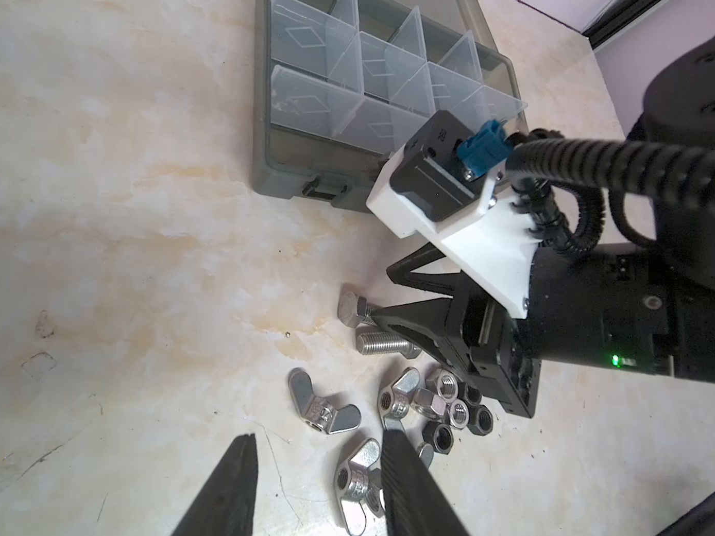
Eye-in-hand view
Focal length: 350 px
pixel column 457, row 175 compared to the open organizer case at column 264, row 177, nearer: pixel column 457, row 175
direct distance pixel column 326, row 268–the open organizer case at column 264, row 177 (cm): 8.4
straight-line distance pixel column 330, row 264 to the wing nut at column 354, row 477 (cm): 14.1
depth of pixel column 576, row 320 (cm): 17.3
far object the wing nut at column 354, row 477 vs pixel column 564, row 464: pixel column 564, row 464
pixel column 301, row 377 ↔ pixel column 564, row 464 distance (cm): 28.9
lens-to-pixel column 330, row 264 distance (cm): 28.0
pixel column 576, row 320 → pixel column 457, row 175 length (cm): 8.7
